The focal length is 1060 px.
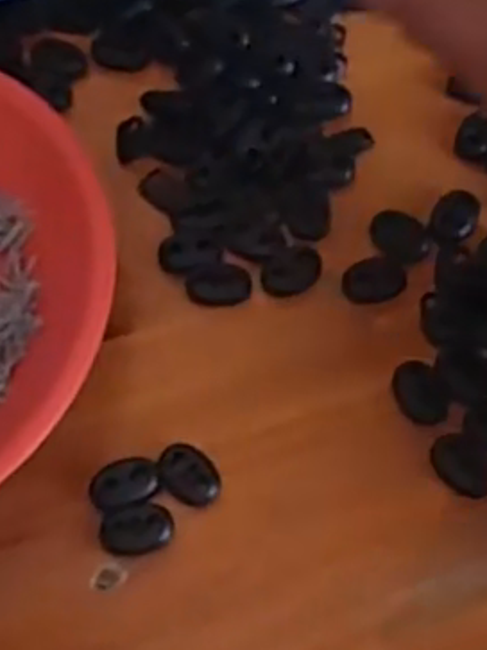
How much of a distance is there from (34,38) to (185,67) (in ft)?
0.21

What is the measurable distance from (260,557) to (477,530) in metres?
0.07

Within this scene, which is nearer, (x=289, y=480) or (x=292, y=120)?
(x=289, y=480)

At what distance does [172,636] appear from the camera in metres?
0.32

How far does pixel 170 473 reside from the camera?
1.099 feet

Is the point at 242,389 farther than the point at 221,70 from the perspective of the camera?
No

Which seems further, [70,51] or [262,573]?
[70,51]

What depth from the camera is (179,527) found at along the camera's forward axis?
33.1 centimetres

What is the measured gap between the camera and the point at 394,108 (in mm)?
402

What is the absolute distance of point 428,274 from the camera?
36.8 cm

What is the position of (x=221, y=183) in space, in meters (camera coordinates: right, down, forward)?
(-0.008, -0.051, 0.386)

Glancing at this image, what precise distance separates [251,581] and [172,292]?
0.10 meters

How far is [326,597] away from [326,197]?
14.3cm

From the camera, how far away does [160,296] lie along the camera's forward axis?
369mm

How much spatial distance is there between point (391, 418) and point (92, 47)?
19.2cm

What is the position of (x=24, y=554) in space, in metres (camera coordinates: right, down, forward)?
(-0.066, 0.069, 0.324)

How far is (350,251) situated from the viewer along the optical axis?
37.4cm

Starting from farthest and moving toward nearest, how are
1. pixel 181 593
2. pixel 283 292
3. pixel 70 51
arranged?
1. pixel 70 51
2. pixel 283 292
3. pixel 181 593

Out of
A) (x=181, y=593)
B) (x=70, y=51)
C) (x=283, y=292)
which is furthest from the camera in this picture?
(x=70, y=51)

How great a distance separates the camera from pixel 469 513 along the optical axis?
0.33m

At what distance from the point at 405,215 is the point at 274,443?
98 mm

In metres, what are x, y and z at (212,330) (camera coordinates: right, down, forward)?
(-0.011, 0.002, 0.364)

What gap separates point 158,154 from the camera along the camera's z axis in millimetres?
397
